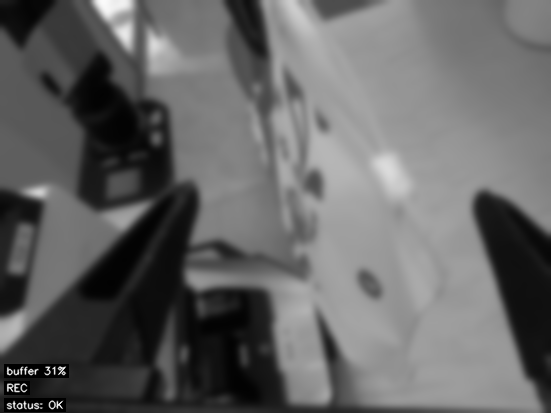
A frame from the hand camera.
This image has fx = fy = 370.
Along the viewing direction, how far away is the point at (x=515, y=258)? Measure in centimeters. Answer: 9.0
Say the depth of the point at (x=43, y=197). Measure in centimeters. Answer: 31.5
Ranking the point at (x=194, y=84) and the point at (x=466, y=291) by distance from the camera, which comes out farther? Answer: point at (x=194, y=84)
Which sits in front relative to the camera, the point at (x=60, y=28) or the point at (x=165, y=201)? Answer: point at (x=165, y=201)
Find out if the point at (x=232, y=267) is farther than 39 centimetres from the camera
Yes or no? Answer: yes
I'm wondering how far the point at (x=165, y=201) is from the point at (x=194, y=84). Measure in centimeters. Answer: 176.7
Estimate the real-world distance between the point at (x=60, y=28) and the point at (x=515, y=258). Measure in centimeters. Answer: 57.1
